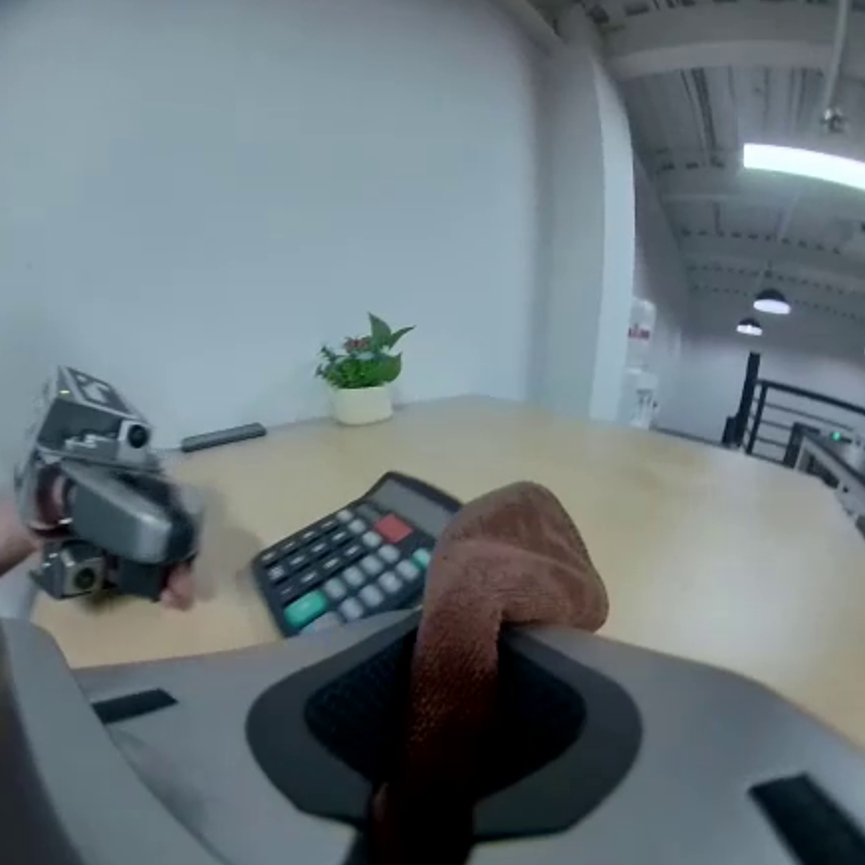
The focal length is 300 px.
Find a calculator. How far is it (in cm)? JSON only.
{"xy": [360, 560], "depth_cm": 19.3}
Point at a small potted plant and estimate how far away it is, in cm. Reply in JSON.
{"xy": [360, 377], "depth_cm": 59.0}
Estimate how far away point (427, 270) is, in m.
0.787
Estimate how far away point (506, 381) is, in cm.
119.8
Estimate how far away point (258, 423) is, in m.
0.586
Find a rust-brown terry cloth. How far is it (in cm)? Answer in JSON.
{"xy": [508, 560], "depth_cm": 9.9}
